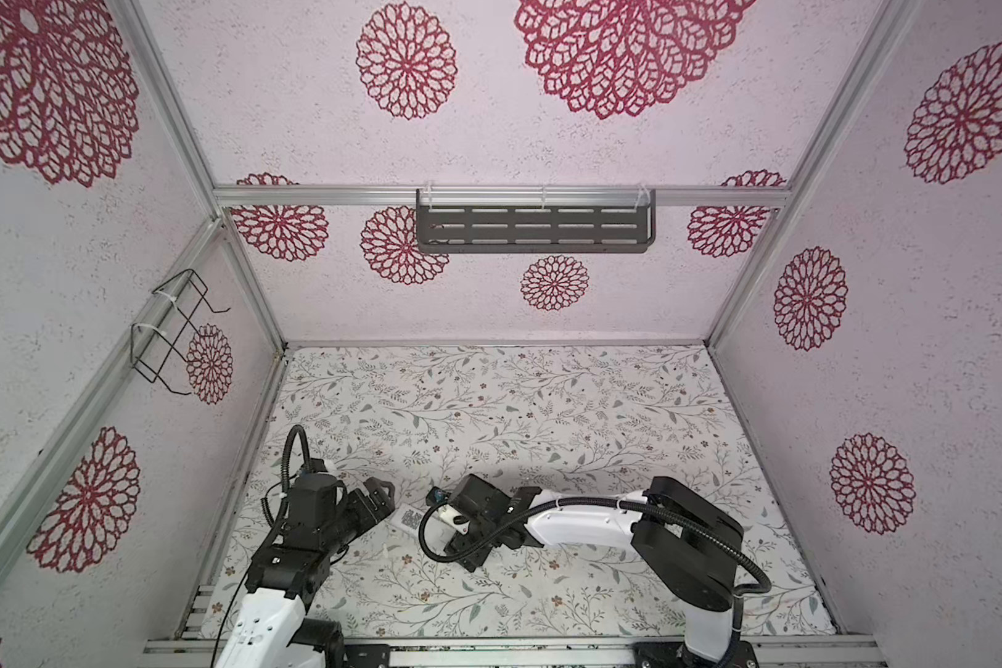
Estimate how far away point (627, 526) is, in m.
0.510
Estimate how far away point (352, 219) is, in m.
1.006
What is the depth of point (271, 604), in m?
0.523
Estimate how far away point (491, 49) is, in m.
0.771
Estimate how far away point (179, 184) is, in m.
0.877
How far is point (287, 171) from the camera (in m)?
0.917
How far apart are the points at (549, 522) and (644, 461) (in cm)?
49.0
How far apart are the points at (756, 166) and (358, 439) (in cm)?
101.7
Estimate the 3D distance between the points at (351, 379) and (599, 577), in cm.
72.7
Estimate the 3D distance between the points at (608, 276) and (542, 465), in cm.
49.9
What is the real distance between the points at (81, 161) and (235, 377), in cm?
51.6
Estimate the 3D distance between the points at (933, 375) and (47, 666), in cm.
130.5
